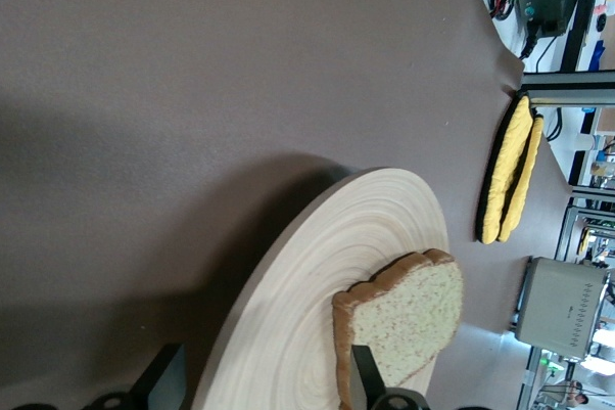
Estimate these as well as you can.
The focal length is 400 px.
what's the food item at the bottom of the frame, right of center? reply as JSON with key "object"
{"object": "slice of bread"}
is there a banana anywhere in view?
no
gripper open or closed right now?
open
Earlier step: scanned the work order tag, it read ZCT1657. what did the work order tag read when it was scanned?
ZCT1657
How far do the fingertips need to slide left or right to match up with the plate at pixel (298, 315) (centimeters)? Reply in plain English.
Roughly 1.5 centimeters right.
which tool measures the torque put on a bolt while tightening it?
a torque wrench
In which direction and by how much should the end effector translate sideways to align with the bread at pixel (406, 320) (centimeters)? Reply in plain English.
About 10.4 centimeters right.
